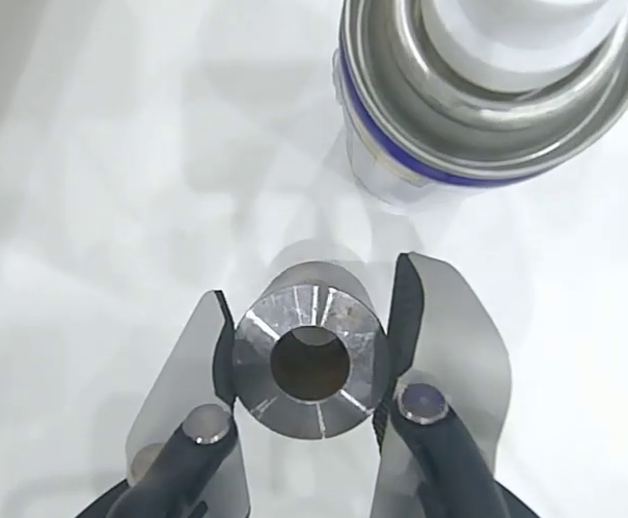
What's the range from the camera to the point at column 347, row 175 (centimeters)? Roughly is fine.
17 centimeters
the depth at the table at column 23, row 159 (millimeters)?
174 millimeters
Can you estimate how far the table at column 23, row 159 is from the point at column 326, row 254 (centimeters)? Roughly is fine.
11 centimeters
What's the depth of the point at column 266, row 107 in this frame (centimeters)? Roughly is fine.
16 centimeters
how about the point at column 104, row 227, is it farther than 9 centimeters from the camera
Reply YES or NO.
YES
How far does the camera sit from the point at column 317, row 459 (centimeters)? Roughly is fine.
18 centimeters
